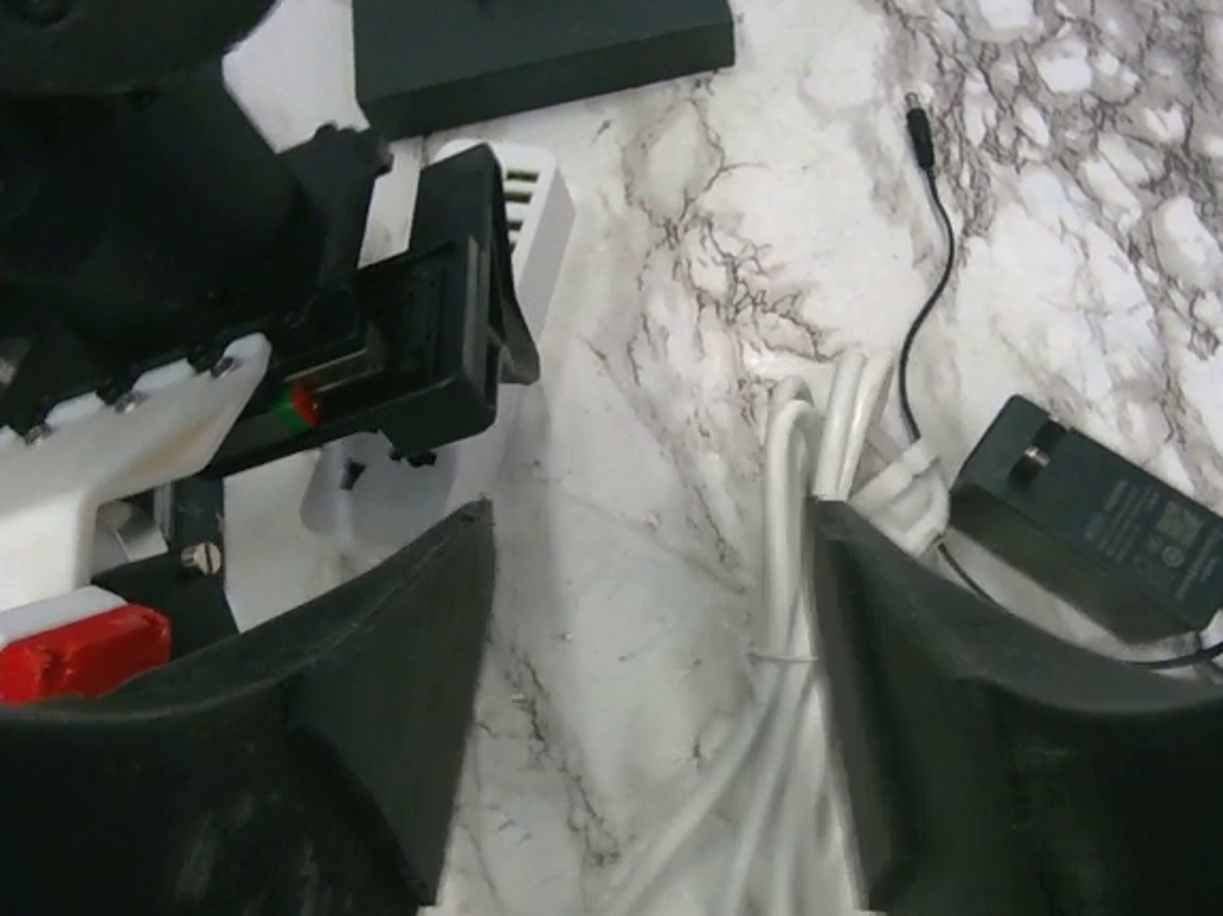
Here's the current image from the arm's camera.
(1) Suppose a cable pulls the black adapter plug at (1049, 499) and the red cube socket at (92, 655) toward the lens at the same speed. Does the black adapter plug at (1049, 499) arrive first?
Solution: No
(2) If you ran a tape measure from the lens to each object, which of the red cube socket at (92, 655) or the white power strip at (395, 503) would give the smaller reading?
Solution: The red cube socket
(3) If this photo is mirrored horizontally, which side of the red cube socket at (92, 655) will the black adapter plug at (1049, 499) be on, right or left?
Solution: Left
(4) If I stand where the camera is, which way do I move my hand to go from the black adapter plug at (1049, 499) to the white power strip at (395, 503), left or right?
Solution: Left
